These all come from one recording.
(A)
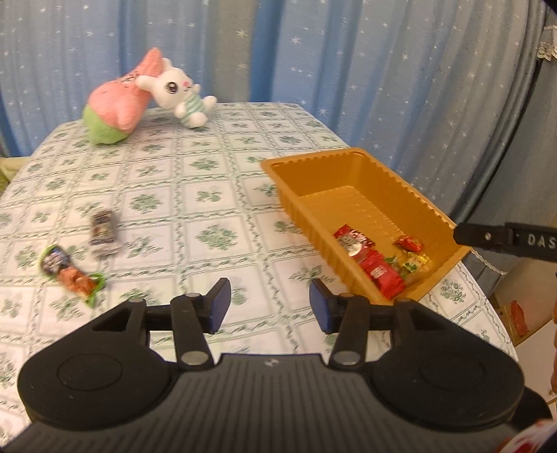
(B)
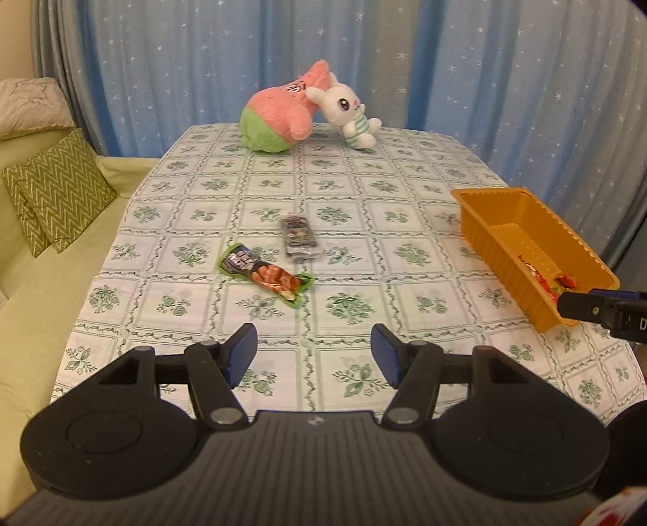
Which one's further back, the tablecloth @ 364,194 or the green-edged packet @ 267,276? The tablecloth.
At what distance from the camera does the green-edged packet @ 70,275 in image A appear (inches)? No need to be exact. 9 in.
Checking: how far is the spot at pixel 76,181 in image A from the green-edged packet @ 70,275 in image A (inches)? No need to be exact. 9 in.
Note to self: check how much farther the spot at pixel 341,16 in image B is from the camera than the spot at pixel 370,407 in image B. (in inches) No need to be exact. 17 in.
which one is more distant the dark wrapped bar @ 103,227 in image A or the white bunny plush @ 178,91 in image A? The white bunny plush.
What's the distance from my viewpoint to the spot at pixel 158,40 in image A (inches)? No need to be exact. 24 in.
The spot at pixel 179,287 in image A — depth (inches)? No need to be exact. 11 in.
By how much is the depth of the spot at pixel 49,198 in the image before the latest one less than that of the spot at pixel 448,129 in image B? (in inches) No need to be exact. 20 in.
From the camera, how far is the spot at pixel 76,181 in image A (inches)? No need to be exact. 15 in.
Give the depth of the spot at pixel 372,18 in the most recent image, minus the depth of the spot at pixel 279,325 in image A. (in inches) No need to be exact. 15 in.
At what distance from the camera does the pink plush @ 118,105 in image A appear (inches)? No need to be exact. 16 in.
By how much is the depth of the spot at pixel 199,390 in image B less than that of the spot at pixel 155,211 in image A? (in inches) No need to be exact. 11 in.
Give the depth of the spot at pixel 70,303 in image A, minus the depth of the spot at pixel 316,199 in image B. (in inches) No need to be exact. -10 in.
